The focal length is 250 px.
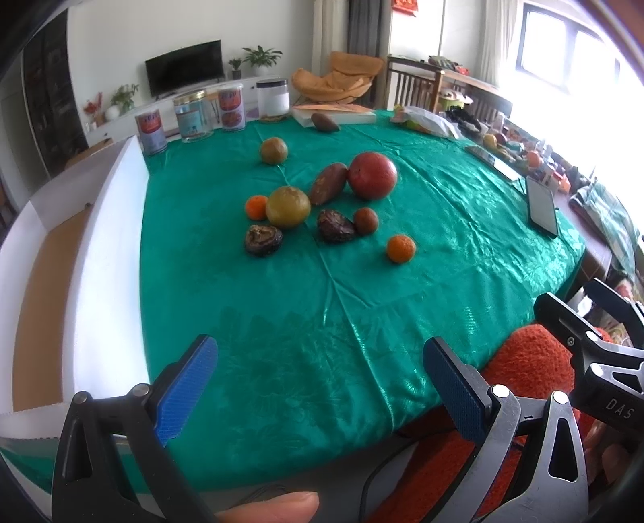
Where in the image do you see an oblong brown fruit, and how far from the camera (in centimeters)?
[328, 183], 31.0 centimeters

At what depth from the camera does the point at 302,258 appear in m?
0.264

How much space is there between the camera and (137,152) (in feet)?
1.065

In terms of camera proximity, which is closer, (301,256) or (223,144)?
(301,256)

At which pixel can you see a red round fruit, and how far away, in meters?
(372, 176), 0.296 meters

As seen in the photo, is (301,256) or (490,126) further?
(490,126)

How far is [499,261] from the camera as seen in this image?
271mm

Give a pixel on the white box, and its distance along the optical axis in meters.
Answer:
(109, 250), 0.176 meters

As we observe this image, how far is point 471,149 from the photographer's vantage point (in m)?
0.518

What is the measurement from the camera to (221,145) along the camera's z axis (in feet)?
1.546

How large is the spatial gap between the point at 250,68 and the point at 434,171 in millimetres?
2797

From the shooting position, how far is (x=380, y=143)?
0.486 m

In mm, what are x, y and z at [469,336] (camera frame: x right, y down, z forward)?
(148, 69, 205)

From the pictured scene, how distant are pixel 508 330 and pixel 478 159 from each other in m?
0.493

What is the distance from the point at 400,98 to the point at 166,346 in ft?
8.585

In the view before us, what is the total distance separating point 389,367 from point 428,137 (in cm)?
60.0

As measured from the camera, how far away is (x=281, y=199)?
0.263m

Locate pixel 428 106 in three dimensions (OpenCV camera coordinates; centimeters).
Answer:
(92.6, -135.2, 162.4)

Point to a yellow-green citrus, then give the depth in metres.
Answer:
(288, 207), 0.263 metres

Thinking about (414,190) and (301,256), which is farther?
(414,190)

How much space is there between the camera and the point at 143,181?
1.153 feet
